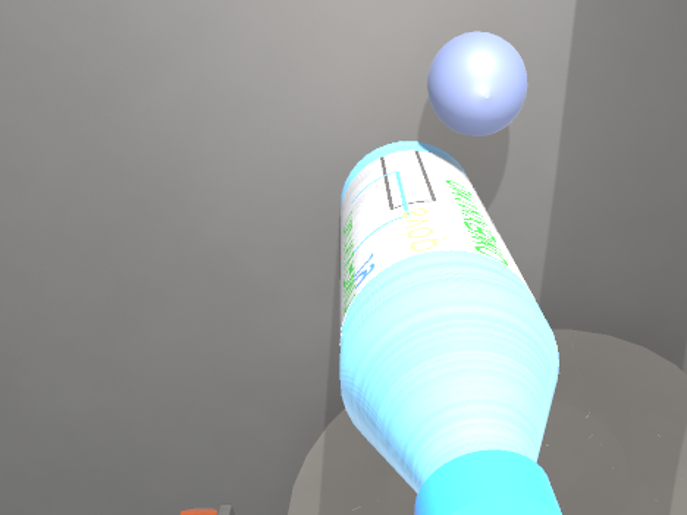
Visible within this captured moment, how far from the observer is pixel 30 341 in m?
0.332

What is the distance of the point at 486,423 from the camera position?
140mm

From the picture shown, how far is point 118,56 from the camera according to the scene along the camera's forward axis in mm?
277

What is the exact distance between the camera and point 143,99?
28.4 cm

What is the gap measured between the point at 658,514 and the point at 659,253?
0.572ft

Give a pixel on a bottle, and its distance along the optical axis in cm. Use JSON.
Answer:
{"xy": [449, 371], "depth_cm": 14.9}

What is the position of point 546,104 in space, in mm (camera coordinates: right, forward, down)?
(90, 282, -67)

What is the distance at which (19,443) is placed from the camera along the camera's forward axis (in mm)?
357

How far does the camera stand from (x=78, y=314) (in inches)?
12.82

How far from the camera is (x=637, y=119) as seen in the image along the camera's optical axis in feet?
0.931

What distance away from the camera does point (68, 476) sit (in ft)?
1.203

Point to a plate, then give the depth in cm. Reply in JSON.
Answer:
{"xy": [602, 470], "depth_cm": 36.6}

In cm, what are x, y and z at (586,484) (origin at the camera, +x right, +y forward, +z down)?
(14.5, 37.1, 13.6)

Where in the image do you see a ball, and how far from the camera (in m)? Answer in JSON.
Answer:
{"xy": [477, 84], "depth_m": 0.240}
